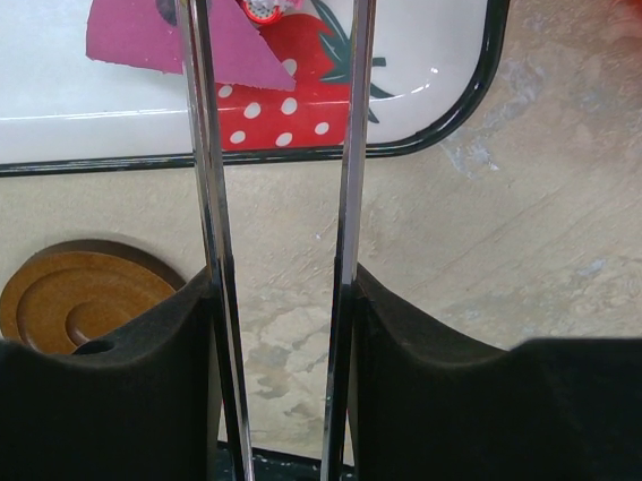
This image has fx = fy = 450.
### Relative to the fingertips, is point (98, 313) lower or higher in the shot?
Lower.

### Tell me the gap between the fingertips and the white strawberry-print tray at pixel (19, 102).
Approx. 141 mm.

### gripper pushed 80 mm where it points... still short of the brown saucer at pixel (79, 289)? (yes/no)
No.

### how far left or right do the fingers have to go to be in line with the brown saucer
Left: 109 mm.

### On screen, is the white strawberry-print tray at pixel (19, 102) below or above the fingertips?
Above.

